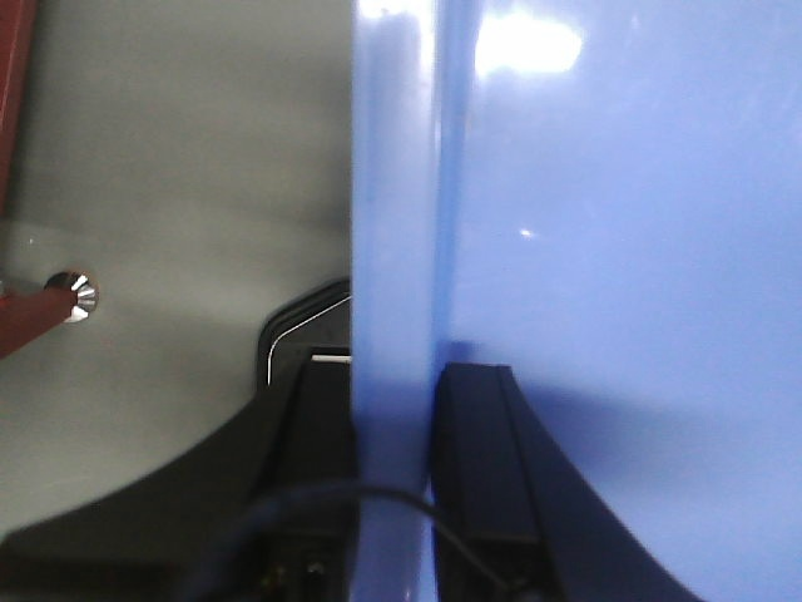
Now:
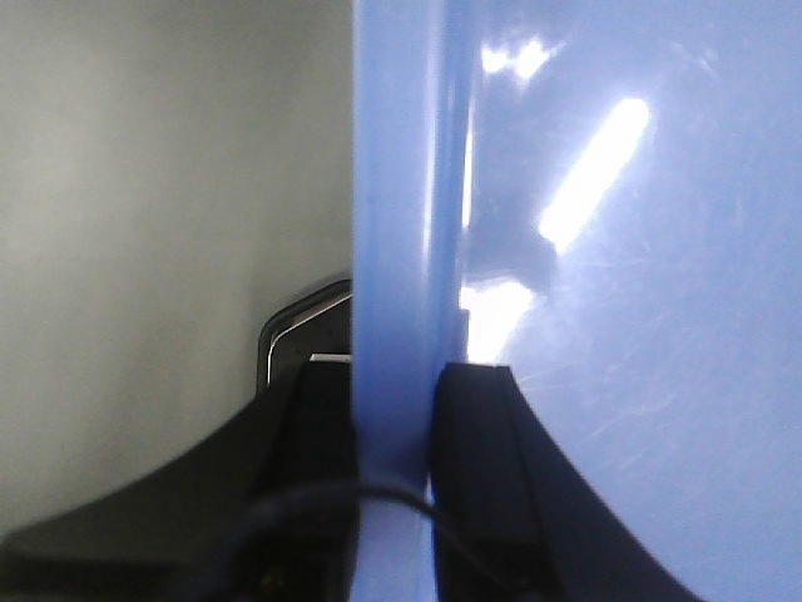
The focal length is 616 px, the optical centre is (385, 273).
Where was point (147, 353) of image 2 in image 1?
[146, 353]
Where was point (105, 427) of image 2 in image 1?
[104, 428]
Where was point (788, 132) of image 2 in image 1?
out of view
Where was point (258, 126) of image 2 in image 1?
[258, 122]
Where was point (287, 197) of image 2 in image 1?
[287, 195]
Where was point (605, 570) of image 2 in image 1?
on the gripper
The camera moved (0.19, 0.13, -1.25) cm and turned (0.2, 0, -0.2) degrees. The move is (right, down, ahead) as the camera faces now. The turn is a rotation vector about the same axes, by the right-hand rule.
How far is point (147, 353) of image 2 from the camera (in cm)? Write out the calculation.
In image 1: (146, 353)
Lens distortion: small
Corrected for the turn = (146, 353) rotated by (-0.2, 0, 0.2) degrees = (146, 354)
Shift in x = 146 - 147 = -1 px, too small to triangulate
Depth by eye: about 97.5 cm
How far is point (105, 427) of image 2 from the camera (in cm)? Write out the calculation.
In image 1: (104, 428)
Lens distortion: small
Corrected for the turn = (104, 428) rotated by (-0.2, 0, 0.2) degrees = (103, 429)
Shift in x = 103 - 105 = -2 px, too small to triangulate
Depth by eye: about 99.3 cm
